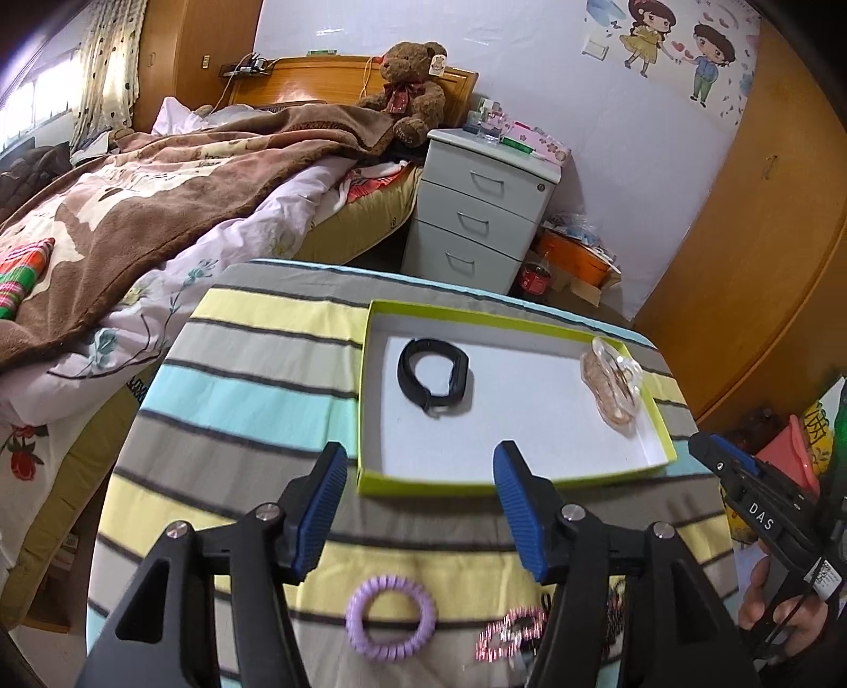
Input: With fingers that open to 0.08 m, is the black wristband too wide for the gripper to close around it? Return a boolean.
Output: false
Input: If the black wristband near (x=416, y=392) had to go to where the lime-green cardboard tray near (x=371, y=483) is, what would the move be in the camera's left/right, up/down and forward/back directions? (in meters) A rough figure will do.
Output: left: 0.02 m / down: 0.05 m / back: 0.06 m
